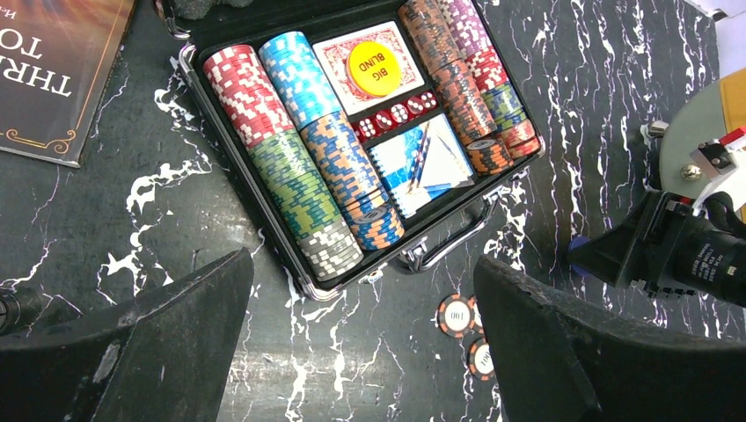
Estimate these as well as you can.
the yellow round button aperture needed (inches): 1.9
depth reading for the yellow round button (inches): 12.7
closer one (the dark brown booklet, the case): dark brown booklet
